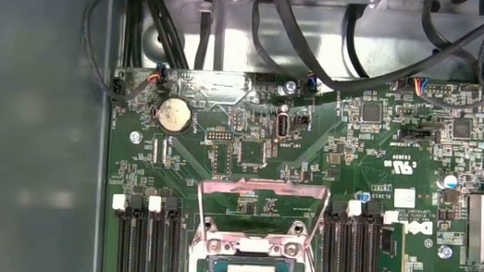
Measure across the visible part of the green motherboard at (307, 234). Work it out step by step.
Real size ≈ 22.7 cm
Endpoints: (105, 229), (468, 238)
Size in pixels = sqrt((468 - 105)^2 + (238 - 229)^2) = 363 px
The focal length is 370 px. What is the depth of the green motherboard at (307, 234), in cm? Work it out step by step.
Distance from the camera = focal length * real size / size in pixels = 370 * 22.7 / 363 = 23.1 cm
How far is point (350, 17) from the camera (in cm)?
24.4
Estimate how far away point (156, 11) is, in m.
0.239
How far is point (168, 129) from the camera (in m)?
0.224
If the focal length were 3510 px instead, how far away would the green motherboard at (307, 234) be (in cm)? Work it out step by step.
Distance from the camera = focal length * real size / size in pixels = 3510 * 22.7 / 363 = 219.5 cm
